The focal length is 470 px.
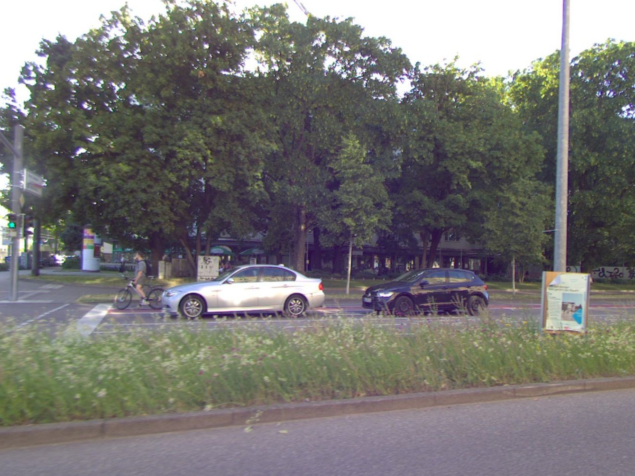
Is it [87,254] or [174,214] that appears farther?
[87,254]

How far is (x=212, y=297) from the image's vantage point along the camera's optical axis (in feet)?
40.1

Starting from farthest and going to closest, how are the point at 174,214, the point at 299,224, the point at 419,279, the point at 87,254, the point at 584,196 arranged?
the point at 87,254 > the point at 584,196 > the point at 299,224 > the point at 174,214 > the point at 419,279

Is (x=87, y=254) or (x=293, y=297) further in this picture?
(x=87, y=254)

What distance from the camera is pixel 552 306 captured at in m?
6.95

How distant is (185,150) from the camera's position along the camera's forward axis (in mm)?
20353

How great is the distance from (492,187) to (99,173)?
822 inches

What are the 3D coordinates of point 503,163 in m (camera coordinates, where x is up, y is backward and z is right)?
(4.07, -26.41, 10.58)

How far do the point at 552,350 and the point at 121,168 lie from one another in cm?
1990

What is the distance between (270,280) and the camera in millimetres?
12749

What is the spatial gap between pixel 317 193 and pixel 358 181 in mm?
3119

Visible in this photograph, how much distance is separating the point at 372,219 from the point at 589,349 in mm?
15654

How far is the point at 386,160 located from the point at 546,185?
14615mm

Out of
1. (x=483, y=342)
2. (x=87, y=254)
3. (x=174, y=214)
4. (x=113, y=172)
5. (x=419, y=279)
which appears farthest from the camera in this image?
(x=87, y=254)

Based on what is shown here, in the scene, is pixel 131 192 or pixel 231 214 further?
pixel 231 214

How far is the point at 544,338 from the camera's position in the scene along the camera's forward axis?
591 cm

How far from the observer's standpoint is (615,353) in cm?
601

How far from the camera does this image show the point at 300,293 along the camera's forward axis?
13.2 metres

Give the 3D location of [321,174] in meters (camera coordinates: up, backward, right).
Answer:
(3.20, -24.58, 0.24)

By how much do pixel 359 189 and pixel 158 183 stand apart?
9455 mm

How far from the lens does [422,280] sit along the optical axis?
13.8 meters

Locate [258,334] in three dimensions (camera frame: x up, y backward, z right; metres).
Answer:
(-1.31, -6.56, -0.82)

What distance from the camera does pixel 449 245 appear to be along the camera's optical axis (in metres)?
72.0
